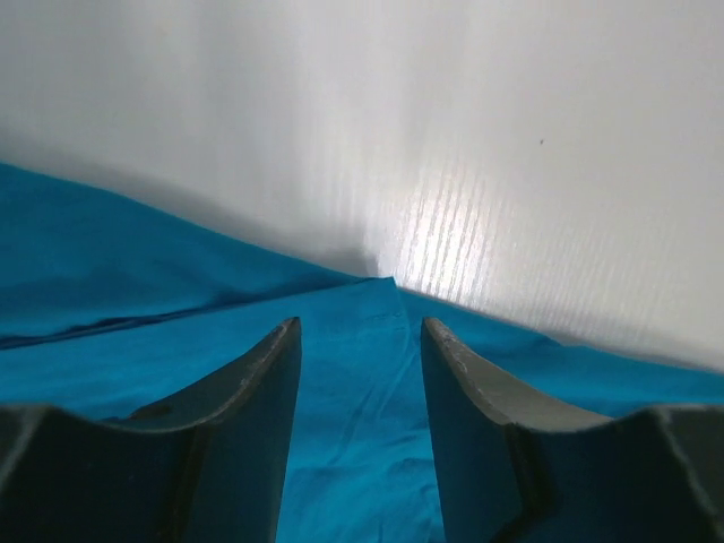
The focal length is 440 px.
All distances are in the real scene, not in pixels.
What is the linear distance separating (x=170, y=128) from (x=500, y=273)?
14.7 centimetres

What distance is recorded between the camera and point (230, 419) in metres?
0.07

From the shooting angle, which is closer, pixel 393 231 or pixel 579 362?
pixel 393 231

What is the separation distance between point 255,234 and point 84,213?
0.199 ft

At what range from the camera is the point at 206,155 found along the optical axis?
0.16 m

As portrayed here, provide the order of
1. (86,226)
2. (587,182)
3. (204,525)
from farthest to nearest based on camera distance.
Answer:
(587,182) → (86,226) → (204,525)

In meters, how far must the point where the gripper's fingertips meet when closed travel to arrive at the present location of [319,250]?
0.04

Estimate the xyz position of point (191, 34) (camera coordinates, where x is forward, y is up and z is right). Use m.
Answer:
(0.144, 0.083, -0.058)

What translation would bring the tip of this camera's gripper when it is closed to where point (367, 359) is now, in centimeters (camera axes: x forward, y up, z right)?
(3.6, -1.8, 0.4)

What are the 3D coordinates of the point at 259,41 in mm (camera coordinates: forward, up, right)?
(149, 83, -36)

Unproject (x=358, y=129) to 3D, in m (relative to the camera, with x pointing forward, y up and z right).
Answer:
(0.164, 0.057, -0.001)

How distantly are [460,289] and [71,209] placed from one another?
0.16 meters

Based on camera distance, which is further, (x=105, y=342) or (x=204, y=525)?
(x=105, y=342)

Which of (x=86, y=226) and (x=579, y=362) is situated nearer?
(x=86, y=226)

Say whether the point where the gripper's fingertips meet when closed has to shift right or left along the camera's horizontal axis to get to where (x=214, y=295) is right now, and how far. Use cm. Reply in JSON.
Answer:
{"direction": "left", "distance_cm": 5.5}

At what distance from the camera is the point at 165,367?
17.2cm

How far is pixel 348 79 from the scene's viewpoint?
0.16 metres

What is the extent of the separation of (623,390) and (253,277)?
198 millimetres

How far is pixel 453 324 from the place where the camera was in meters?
0.19

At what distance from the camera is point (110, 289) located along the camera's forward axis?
0.16 meters

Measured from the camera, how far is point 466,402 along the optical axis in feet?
0.27

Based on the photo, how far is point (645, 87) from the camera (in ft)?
0.58

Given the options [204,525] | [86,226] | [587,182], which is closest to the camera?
[204,525]

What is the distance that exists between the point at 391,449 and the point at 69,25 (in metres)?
0.21

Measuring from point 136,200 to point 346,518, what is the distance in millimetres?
171

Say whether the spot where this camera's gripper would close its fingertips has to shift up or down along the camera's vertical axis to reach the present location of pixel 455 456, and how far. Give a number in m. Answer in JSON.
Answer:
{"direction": "down", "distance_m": 0.022}

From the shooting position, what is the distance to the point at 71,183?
0.15m
